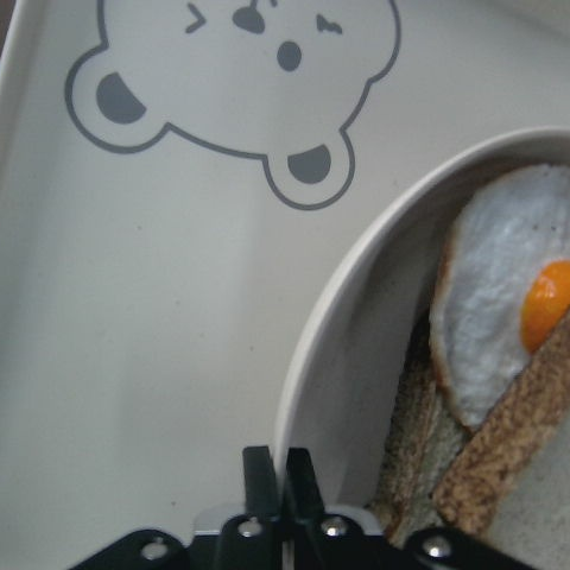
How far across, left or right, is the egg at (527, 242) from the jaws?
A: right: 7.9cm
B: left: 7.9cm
A
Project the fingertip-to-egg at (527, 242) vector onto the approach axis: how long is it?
1.5cm
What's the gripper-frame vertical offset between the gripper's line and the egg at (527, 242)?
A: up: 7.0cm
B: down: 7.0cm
A
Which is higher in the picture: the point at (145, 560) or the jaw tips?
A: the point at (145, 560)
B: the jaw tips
B
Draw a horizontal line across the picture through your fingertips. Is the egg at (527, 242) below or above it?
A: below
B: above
B
